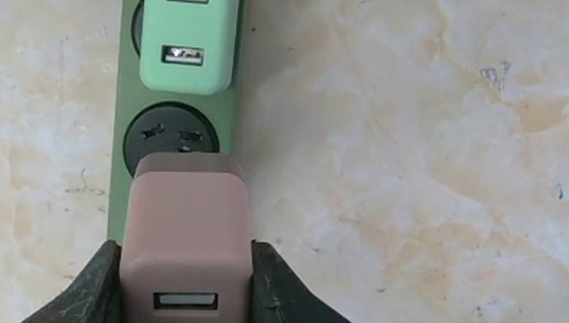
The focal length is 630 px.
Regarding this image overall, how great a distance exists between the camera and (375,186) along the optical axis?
27.1 centimetres

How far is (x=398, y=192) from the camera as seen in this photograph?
0.272 meters

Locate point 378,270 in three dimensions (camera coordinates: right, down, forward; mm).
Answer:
(40, 47, 278)

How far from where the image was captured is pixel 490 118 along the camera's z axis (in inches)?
10.56

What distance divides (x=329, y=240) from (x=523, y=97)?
0.324 ft

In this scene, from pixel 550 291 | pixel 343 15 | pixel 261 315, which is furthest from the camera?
pixel 550 291

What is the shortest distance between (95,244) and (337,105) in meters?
0.122

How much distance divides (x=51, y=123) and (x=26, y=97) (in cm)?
1.5

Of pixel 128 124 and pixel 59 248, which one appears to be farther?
pixel 59 248

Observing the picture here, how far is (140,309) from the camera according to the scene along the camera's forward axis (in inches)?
4.55

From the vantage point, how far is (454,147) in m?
0.270

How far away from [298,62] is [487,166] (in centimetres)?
9.0

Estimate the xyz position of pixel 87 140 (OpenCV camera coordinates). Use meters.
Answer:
(-0.086, -0.009, 0.262)

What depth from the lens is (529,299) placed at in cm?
28.3

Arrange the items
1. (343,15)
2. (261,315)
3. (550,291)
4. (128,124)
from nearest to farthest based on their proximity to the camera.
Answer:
(261,315) → (128,124) → (343,15) → (550,291)

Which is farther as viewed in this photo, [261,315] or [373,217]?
[373,217]

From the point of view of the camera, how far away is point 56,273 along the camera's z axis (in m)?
0.273

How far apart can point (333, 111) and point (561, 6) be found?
98mm

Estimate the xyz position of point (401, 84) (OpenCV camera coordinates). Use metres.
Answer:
(0.047, -0.032, 0.264)

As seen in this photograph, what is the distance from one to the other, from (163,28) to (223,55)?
19mm

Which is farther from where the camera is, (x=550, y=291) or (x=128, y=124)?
(x=550, y=291)

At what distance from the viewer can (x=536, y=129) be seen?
0.884 ft

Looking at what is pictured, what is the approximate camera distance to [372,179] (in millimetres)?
271
